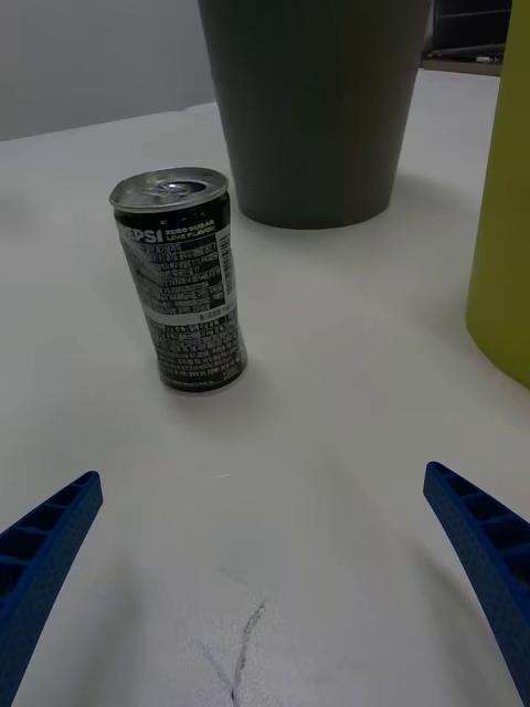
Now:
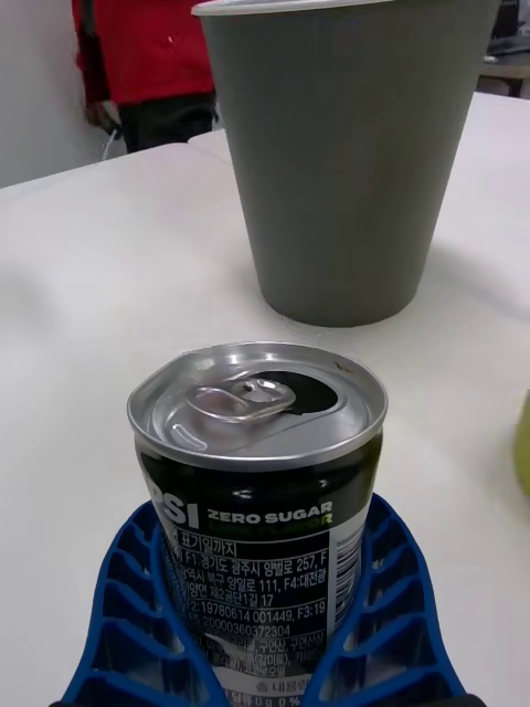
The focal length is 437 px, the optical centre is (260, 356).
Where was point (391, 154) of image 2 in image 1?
[352, 30]
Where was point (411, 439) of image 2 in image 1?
[365, 303]
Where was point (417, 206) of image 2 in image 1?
[381, 96]
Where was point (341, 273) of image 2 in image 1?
[309, 167]
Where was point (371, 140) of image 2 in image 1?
[332, 13]
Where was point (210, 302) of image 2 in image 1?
hidden
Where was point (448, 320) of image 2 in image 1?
[415, 226]
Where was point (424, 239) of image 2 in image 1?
[390, 140]
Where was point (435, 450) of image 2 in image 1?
[388, 311]
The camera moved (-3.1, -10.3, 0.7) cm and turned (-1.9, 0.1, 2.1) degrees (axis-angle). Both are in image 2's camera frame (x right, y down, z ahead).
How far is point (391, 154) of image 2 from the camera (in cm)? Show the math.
Match in image 1: (352, 30)
Lens distortion: too large to triangulate
Estimated depth ≈ 27.5 cm
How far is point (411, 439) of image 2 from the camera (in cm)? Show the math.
Match in image 1: (365, 303)
Lens distortion: small
Without the rotation = (365, 303) rotated by (1.9, -0.1, -2.1) degrees = (362, 284)
Disparity in y = 284 - 439 = -155 px
Pixels from centre = 284 - 356 = -72 px
Depth = (focal length × move down - pixels from centre × move ahead) / disparity = (437 × (-10.3) - (-72) × 0.7) / (-155) = (-4501.1 - (-50.4)) / (-155) = -4450.7 / (-155) = 28.7 cm
